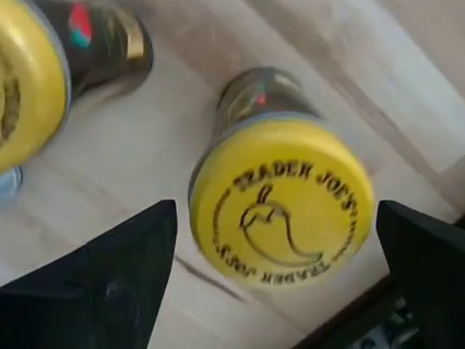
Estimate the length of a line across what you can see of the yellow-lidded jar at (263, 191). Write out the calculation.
Real size ≈ 4.5 cm
Edge pixels: (198, 244), (334, 136)
Apparent size = √((334 − 198)² + (244 − 136)²) = 174 px
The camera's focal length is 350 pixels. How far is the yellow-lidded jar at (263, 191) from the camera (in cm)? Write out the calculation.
Distance = focal length × real size ÷ apparent size = 350 × 4.5 ÷ 174 = 9.1 cm
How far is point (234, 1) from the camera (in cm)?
17.4
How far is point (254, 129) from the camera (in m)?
0.089
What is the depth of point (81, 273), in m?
0.063
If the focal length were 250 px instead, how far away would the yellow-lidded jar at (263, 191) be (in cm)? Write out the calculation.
Distance = focal length × real size ÷ apparent size = 250 × 4.5 ÷ 174 = 6.5 cm
